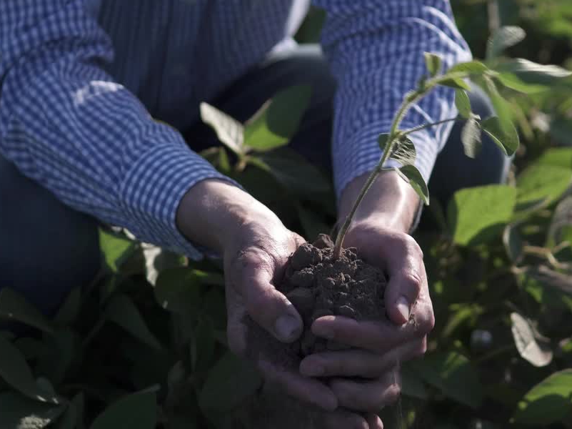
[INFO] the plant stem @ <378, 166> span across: 0.005 m
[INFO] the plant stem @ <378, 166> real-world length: 0.133 m
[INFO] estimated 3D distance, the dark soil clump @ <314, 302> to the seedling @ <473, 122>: 0.174 m
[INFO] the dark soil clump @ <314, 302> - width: 0.084 m
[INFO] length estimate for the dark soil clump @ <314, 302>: 0.143 m
